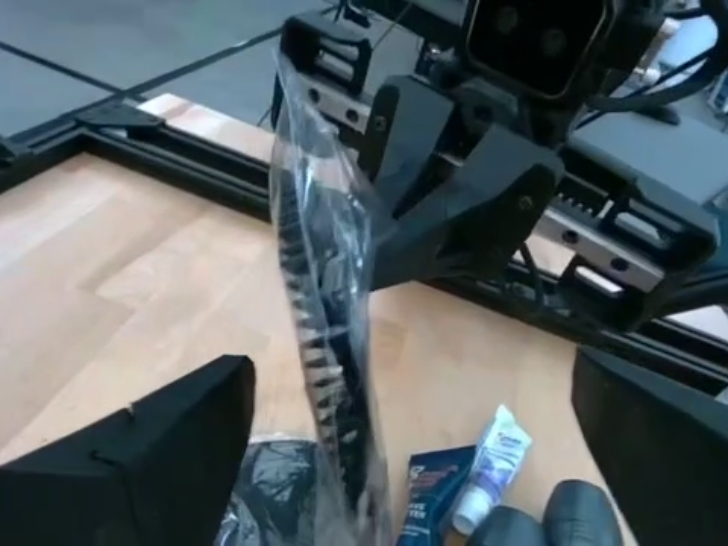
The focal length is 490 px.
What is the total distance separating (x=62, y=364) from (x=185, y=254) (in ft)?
0.433

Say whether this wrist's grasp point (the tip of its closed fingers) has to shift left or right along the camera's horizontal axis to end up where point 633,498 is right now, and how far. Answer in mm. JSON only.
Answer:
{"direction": "right", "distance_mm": 36}

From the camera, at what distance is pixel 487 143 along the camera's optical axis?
167 millimetres

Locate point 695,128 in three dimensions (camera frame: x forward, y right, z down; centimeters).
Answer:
(101.3, 69.0, -30.2)

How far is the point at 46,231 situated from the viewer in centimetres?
37.7

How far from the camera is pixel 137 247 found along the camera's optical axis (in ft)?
1.284

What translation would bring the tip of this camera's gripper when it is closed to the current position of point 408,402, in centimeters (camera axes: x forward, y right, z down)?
(23.8, 2.1, 7.2)

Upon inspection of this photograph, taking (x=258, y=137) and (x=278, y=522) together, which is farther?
(x=258, y=137)

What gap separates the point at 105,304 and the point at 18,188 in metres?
0.154

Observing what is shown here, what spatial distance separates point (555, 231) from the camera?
0.613 ft

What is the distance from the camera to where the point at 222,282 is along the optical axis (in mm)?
388

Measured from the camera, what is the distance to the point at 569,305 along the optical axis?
20.5 cm

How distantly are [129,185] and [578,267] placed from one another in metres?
0.399

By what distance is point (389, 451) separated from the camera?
1.027ft

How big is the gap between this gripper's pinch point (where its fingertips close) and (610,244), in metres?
0.111

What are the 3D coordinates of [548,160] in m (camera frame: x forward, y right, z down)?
(0.162, 0.061, -0.037)

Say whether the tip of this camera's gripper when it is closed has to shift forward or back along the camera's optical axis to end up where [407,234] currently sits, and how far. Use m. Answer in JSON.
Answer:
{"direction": "forward", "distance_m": 0.041}

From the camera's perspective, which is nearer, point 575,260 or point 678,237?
point 678,237

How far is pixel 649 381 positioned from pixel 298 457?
20.3cm

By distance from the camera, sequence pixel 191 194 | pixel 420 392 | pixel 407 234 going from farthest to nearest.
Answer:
pixel 191 194
pixel 420 392
pixel 407 234

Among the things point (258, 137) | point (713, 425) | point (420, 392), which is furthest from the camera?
point (258, 137)

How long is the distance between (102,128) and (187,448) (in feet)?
1.607

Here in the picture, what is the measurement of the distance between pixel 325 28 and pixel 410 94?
50 mm

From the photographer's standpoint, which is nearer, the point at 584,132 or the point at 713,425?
the point at 713,425

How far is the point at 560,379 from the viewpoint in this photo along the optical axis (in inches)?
16.20

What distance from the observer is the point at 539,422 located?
367 mm

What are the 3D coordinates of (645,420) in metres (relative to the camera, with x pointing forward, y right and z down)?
(0.080, 0.046, 0.024)
